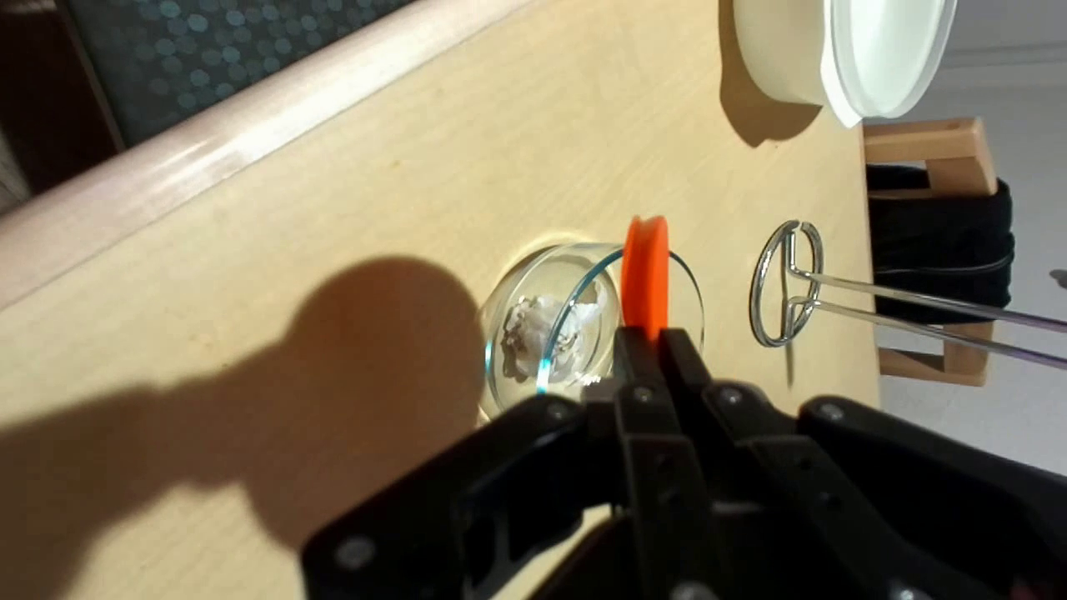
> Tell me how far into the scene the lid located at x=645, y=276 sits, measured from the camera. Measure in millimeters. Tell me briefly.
The lid located at x=645, y=276 sits 169mm from the camera.
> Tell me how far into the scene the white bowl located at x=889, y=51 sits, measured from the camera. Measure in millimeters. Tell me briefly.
The white bowl located at x=889, y=51 sits 534mm from the camera.
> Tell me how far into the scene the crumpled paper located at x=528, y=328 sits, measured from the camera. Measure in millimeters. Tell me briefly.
The crumpled paper located at x=528, y=328 sits 390mm from the camera.
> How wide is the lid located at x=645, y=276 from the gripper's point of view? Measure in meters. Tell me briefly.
The lid located at x=645, y=276 has a width of 0.013m.
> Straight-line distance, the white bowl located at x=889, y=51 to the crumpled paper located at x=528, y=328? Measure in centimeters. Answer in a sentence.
The direct distance between the white bowl located at x=889, y=51 and the crumpled paper located at x=528, y=328 works out to 41.7cm.
